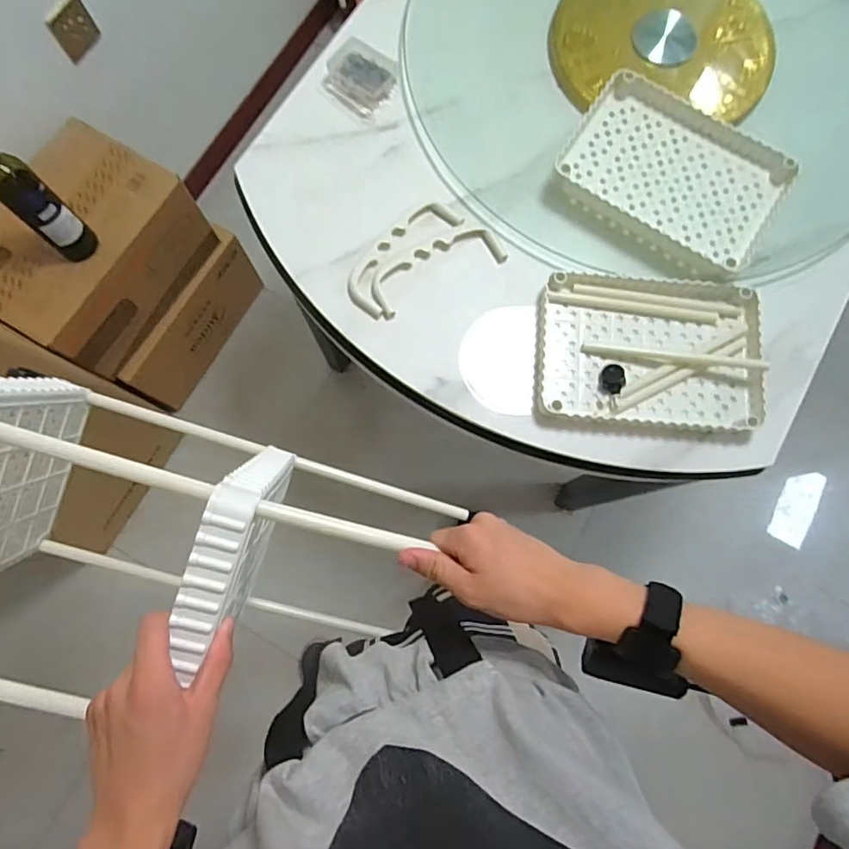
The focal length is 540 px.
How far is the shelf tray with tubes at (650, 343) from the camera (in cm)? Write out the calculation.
Endpoints: (535, 347), (767, 364)
Actual size ≈ 30.9 cm
Size in pixels = √((767 − 535)² + (364 − 347)²) = 233 px
Depth = focal length × actual size ÷ size in pixels = 540 × 30.9 ÷ 233 = 71.6 cm
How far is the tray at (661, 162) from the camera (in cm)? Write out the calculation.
Endpoints: (580, 122), (765, 229)
Actual size ≈ 29.7 cm
Size in pixels = √((765 − 580)² + (229 − 122)²) = 214 px
Depth = focal length × actual size ÷ size in pixels = 540 × 29.7 ÷ 214 = 74.9 cm
